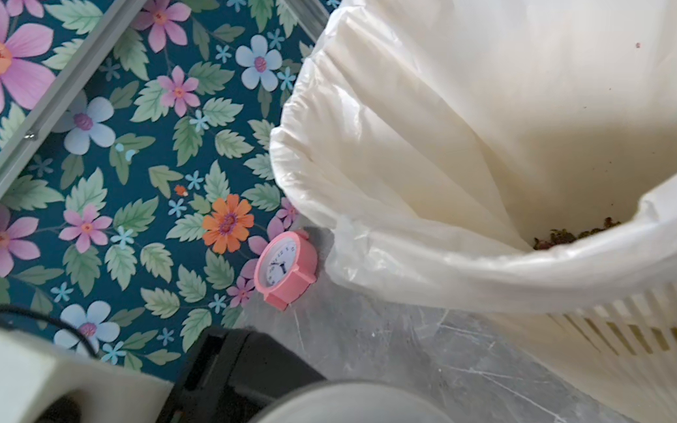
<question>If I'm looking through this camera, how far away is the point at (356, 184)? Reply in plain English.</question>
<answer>About 27.9 centimeters from the camera.</answer>
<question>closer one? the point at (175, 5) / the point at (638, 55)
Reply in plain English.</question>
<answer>It's the point at (638, 55).</answer>
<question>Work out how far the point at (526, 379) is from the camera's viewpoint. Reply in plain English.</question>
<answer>Roughly 39.7 centimeters from the viewpoint.</answer>
